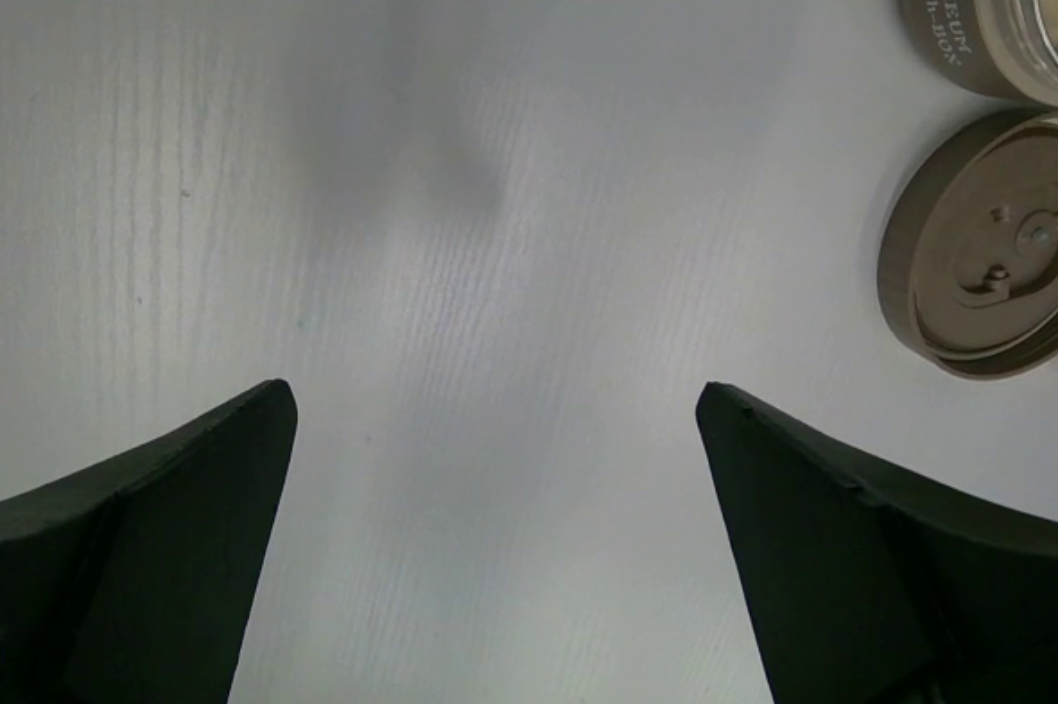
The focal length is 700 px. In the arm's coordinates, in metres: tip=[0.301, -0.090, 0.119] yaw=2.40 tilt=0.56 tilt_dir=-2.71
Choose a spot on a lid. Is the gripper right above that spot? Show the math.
Lid: at (979, 260)
Spot straight below the gripper: (431, 262)
Error right in the picture ≈ 0.236 m
Error up in the picture ≈ -0.010 m
Picture right, in the arm's axes = (cos(yaw), sin(yaw)) = (cos(2.40), sin(2.40)) = (-0.737, 0.675)
Picture up, in the arm's axes = (-sin(yaw), cos(yaw)) = (-0.675, -0.737)
Move = error right × picture right + error up × picture up = 0.236 × (-0.737, 0.675) + (-0.010) × (-0.675, -0.737) = (-0.167, 0.167) m
Target = tip + move = (0.301, -0.090) + (-0.167, 0.167) = (0.134, 0.077) m
Length of the move = √((-0.167)² + 0.167²) = 0.236 m
Lined up (within 0.02 m)? 0.236 ≥ 0.02, so no
